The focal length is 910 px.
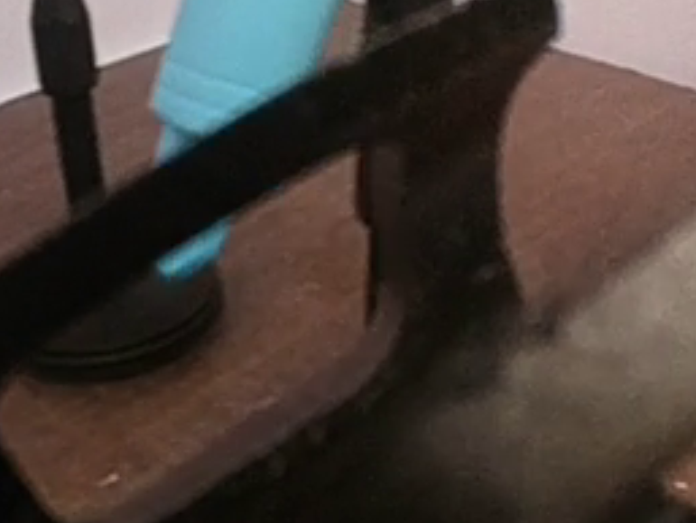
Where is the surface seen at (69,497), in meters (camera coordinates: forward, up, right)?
(0.303, -0.082, -0.098)

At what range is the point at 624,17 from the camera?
2.591 feet

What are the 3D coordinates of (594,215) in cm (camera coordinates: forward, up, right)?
(50.0, 2.8, 13.7)

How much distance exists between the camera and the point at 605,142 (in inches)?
23.36

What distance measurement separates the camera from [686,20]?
751 mm

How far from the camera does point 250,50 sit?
0.182m

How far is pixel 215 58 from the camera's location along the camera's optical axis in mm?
183

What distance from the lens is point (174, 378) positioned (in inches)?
14.36

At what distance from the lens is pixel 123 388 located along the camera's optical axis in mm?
359

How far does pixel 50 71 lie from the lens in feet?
1.112

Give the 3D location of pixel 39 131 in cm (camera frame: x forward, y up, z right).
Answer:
(60.2, 9.4, -20.9)

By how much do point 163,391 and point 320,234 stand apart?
0.144 m

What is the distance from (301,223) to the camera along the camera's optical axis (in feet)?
1.578
